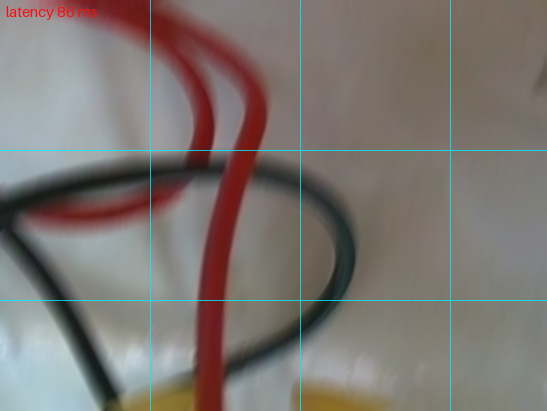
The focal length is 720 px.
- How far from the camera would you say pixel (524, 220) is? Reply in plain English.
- In this image, the depth of pixel (524, 220) is roughly 11.8 cm.
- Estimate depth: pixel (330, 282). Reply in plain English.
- Pixel (330, 282) appears at a camera distance of 12.4 cm.
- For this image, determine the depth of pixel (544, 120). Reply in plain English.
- Along the camera's viewing axis, pixel (544, 120) is 11.4 cm out.
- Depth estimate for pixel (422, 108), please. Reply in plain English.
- The distance from the camera to pixel (422, 108) is 11.5 cm.
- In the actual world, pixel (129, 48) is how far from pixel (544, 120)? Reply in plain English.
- The distance from pixel (129, 48) to pixel (544, 120) is 6.8 cm.
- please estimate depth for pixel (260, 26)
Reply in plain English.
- Pixel (260, 26) appears at a camera distance of 11.5 cm.
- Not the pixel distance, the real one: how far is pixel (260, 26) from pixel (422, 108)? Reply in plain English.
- Between pixel (260, 26) and pixel (422, 108), the distance is 2.9 cm.
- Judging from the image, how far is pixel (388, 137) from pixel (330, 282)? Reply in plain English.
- Taking depth into account, pixel (388, 137) and pixel (330, 282) are 2.7 cm apart.
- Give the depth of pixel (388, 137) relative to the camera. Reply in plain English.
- The range from the camera to pixel (388, 137) is 11.7 cm.
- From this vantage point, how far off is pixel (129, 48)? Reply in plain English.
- The z-distance from the camera to pixel (129, 48) is 11.8 cm.
